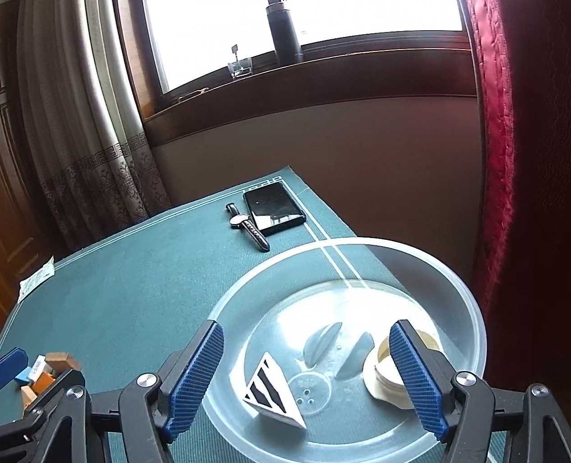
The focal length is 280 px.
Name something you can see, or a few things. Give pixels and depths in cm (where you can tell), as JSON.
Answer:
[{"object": "clear bowl", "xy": [463, 306]}, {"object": "cream jar", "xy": [381, 377], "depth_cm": 15.8}, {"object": "striped wedge", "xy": [273, 395], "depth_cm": 16.0}]

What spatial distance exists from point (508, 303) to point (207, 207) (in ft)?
2.00

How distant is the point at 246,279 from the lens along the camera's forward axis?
0.892ft

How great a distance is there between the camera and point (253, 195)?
1.648 feet

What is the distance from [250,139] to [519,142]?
64.9 centimetres

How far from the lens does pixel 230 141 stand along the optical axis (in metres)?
0.78

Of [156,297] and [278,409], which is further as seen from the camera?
[156,297]

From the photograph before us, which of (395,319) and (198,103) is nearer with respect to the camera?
(395,319)

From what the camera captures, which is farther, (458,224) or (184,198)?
(184,198)

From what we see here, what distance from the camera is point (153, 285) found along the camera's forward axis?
0.36 meters

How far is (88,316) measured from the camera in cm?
33.3

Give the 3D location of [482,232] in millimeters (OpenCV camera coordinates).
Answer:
(416, -4, 485)

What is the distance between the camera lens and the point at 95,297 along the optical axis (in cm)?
37.3

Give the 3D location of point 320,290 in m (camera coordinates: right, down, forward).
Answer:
(0.035, 0.060, 0.280)

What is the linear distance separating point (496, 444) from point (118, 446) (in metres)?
0.30

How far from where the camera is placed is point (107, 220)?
3.172 feet

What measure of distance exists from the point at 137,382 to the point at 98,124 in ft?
3.35

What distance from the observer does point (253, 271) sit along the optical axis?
0.28 metres
